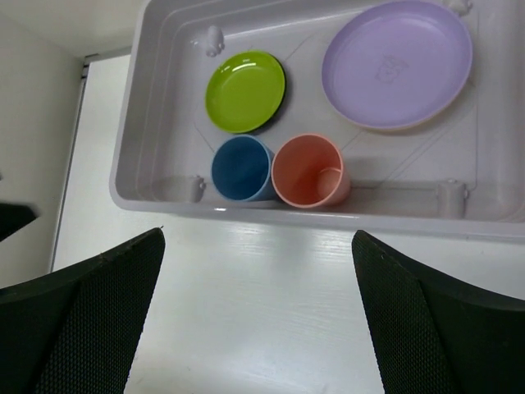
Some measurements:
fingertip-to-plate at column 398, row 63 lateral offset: Right by 19.0 cm
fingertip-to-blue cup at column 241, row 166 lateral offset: Left by 3.6 cm
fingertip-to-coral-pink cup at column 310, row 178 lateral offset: Right by 6.3 cm
